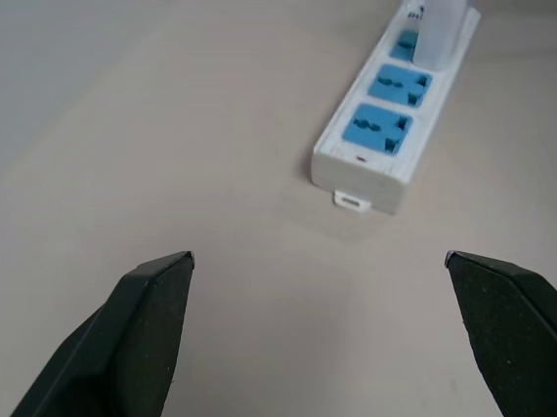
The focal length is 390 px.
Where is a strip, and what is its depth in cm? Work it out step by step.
Position in the image: (390, 118)
Edges: (355, 80), (438, 116)
Apparent span = √((438 - 355)² + (116 - 80)²) = 90 px
True span ≈ 5.5 cm
Distance = focal length · true span / apparent span = 390 · 5.5 / 90 = 23.8 cm
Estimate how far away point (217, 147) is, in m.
0.262
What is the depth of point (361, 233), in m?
0.223
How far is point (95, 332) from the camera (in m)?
0.064
